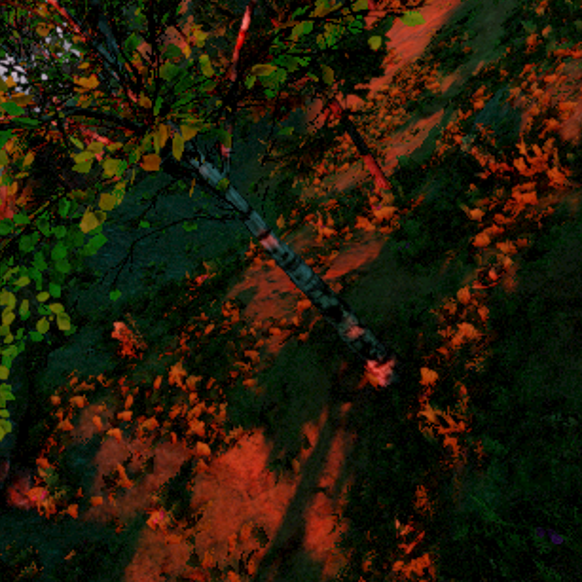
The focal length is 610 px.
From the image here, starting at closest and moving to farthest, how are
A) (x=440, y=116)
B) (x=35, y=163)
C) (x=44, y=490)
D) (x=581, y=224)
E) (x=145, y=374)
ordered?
(x=581, y=224) → (x=44, y=490) → (x=145, y=374) → (x=440, y=116) → (x=35, y=163)

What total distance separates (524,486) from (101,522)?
6.06 meters

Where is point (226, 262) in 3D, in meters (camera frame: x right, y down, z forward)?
(-1.40, -0.64, 12.90)

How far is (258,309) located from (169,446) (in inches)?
111

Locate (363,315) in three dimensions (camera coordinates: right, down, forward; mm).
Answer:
(971, 313, 8452)

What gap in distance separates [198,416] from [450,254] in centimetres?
421

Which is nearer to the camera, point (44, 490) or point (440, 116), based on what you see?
point (44, 490)

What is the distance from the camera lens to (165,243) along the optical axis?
605 inches

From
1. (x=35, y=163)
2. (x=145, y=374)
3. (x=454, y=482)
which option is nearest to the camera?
(x=454, y=482)

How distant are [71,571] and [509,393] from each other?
20.0ft

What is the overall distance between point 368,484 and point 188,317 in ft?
17.9

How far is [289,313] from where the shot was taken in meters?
10.0

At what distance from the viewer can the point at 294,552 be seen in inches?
268

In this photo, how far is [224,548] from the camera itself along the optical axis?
294 inches

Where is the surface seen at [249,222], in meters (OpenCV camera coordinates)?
(-0.43, -0.70, 6.02)

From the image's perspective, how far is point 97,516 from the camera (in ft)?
28.6

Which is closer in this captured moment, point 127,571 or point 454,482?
point 454,482

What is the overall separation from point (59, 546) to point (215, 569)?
102 inches

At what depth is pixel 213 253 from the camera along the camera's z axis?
48.7 ft

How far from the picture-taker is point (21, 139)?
6.50m

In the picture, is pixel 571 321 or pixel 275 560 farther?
pixel 275 560

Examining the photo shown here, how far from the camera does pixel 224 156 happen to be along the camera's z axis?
18.7 ft

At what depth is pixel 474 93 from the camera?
1310 cm
